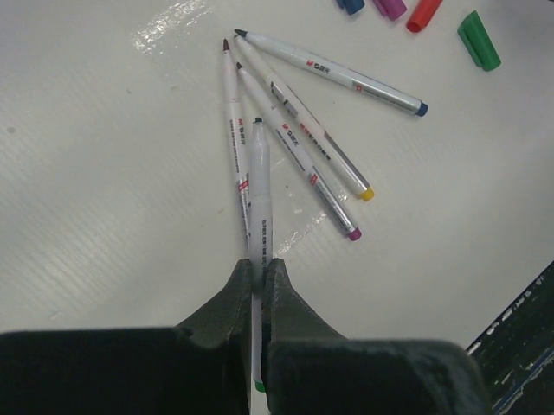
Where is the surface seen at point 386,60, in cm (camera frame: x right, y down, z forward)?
(7.0, -10.0, 22.3)

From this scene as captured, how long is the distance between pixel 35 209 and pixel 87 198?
26 millimetres

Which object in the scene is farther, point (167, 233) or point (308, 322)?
point (167, 233)

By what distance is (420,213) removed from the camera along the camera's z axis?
9.61 inches

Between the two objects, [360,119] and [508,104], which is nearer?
[360,119]

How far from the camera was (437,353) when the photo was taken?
33 mm

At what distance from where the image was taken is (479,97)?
0.248 m

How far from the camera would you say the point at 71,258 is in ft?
0.601

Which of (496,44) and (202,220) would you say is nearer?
(202,220)

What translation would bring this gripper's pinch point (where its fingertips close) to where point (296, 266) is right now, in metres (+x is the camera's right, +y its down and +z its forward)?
(0.018, 0.012, 0.073)

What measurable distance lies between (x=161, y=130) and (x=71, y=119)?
45mm

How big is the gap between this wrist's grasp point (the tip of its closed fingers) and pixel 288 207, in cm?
7.3

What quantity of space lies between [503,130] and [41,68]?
0.307 metres

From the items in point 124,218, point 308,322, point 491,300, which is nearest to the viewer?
point 308,322

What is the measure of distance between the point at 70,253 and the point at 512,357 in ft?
1.131

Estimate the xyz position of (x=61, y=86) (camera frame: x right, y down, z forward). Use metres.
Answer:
(-0.114, -0.064, 0.173)

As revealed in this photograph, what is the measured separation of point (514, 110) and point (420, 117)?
88mm

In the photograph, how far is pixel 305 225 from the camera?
0.220 metres

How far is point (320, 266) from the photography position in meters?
0.226

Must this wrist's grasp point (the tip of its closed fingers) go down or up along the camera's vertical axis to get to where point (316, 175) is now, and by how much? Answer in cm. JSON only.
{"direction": "up", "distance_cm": 4.7}

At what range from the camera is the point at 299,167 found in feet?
0.681

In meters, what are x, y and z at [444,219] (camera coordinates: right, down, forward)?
(0.122, 0.007, 0.251)

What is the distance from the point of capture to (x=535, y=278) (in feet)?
0.935

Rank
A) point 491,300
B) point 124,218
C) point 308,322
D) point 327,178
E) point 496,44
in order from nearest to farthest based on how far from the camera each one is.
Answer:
point 308,322
point 124,218
point 327,178
point 496,44
point 491,300

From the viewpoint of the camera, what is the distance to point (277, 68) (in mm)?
202

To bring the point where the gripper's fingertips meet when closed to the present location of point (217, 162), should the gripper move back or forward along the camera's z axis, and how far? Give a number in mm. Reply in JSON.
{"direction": "forward", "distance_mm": 52}

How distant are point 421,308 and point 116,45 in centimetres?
26.5
